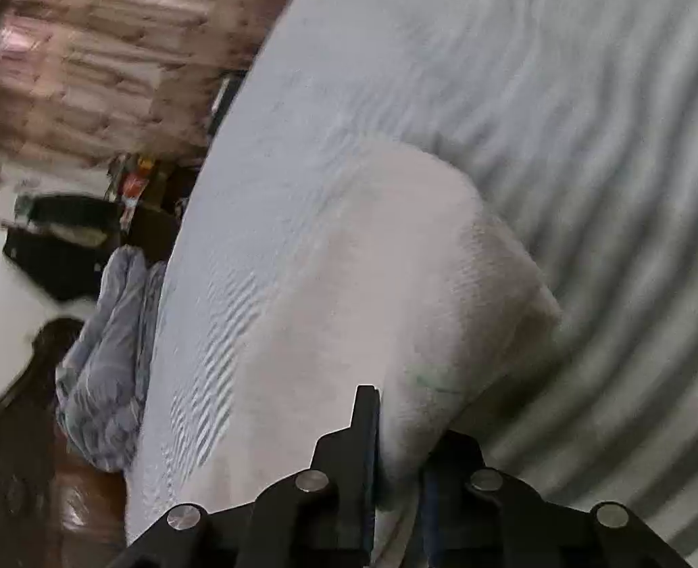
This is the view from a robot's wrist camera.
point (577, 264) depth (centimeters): 10.9
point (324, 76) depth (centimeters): 39.7
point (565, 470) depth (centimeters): 9.4
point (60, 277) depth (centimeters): 214.7
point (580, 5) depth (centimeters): 12.7
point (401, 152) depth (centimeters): 19.7
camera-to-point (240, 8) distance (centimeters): 270.2
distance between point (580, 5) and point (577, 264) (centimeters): 11.8
